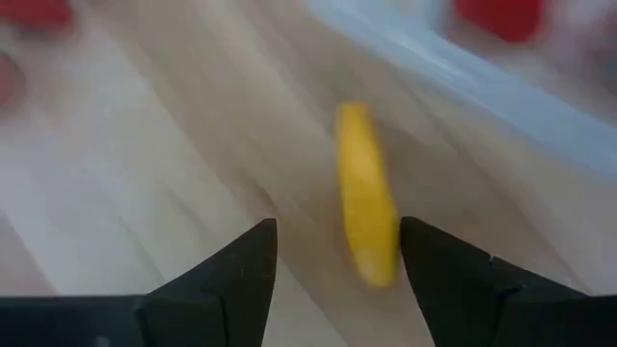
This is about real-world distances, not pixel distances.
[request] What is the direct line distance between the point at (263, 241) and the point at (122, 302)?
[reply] 5.1 centimetres.
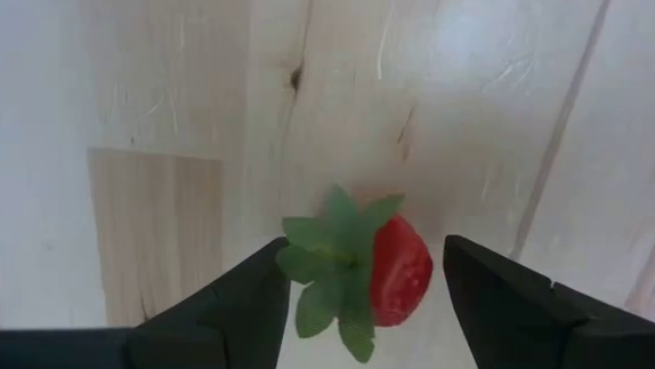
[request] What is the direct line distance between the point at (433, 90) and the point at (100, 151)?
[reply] 9.4 centimetres.
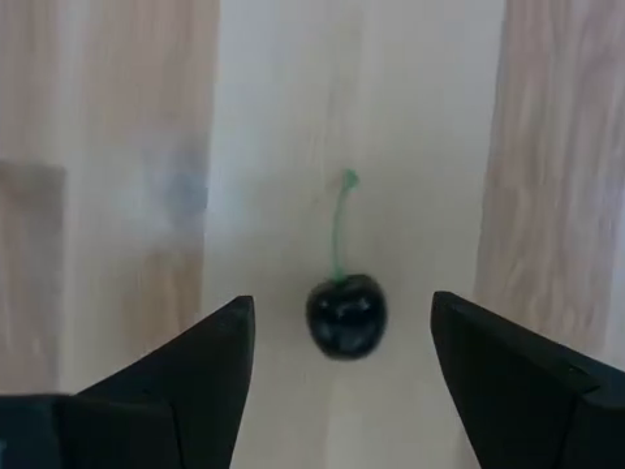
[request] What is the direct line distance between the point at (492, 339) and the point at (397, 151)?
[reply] 7.2 centimetres.
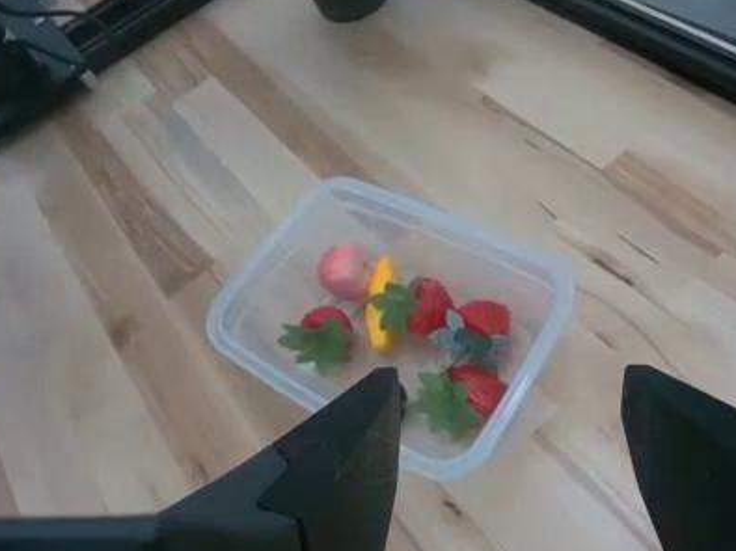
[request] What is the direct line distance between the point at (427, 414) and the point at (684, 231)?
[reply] 18.2 centimetres.
